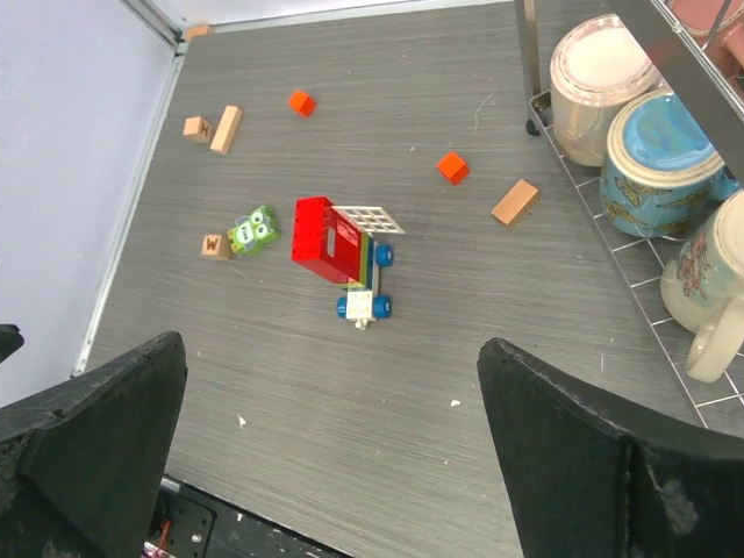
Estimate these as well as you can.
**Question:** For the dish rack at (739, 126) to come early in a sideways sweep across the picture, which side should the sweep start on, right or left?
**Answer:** Right.

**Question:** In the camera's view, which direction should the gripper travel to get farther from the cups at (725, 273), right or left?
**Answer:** Left.

